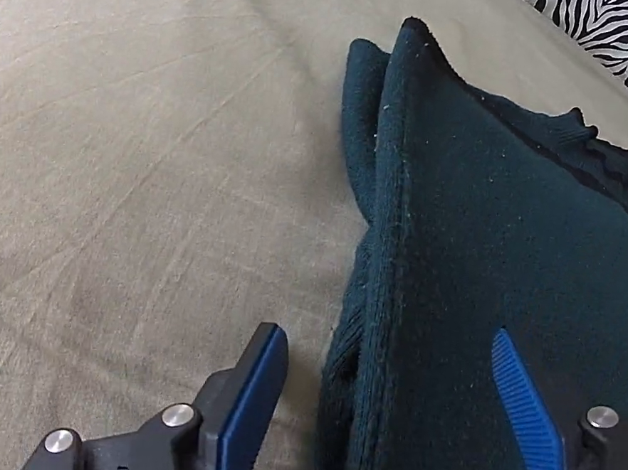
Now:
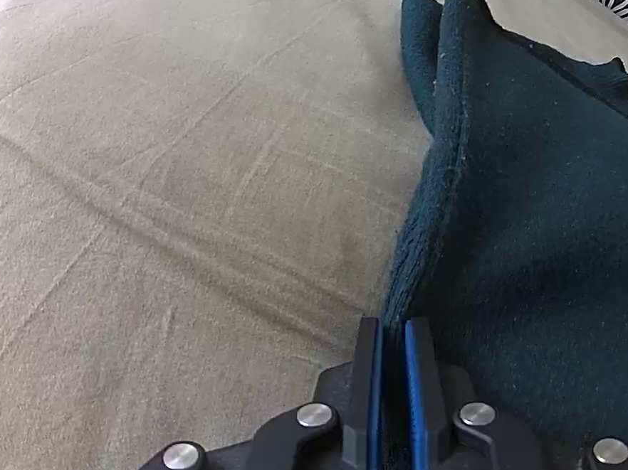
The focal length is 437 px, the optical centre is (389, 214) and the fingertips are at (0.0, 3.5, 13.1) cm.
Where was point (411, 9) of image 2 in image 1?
[357, 63]
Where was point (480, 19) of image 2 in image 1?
[430, 69]
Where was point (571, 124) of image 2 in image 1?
[516, 190]
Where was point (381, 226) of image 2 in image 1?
[303, 333]
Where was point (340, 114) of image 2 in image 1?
[263, 202]
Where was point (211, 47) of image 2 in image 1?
[129, 118]
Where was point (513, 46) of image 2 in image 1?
[465, 98]
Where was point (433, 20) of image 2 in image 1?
[379, 78]
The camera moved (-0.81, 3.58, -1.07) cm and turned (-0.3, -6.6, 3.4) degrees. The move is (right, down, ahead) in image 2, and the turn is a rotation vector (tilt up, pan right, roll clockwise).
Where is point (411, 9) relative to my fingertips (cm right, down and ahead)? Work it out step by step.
In image 1: (357, 63)
Lens distortion: too large to triangulate
Estimated depth: about 22.4 cm
Right of the camera: about 1.2 cm
Down from the camera: about -11.4 cm
Offset = (right, down, depth) - fingertips = (1.2, -11.4, 22.4) - (0.0, 3.5, 13.1) = (1.2, -14.9, 9.3) cm
Between the fingers? no
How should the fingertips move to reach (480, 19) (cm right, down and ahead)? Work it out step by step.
In image 1: (430, 69)
Lens distortion: too large to triangulate
Estimated depth: about 23.0 cm
Right of the camera: about 5.2 cm
Down from the camera: about -11.3 cm
Offset = (right, down, depth) - fingertips = (5.2, -11.3, 23.0) - (0.0, 3.5, 13.1) = (5.2, -14.8, 9.9) cm
Between the fingers? no
